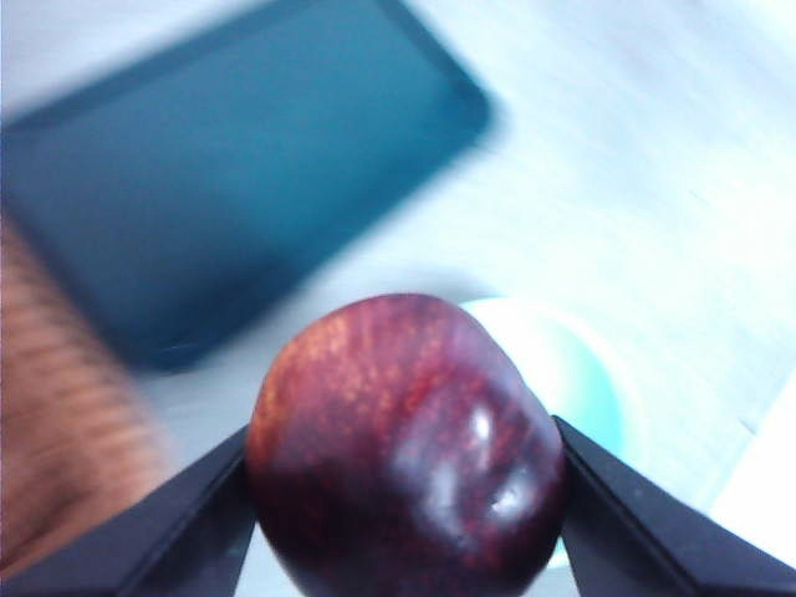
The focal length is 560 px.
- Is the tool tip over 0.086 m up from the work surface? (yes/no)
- Yes
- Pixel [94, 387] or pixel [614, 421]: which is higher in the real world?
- Pixel [94, 387]
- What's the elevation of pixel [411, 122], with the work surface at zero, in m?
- 0.000 m
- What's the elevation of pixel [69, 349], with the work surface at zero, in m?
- 0.061 m
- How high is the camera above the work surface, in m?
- 0.300 m
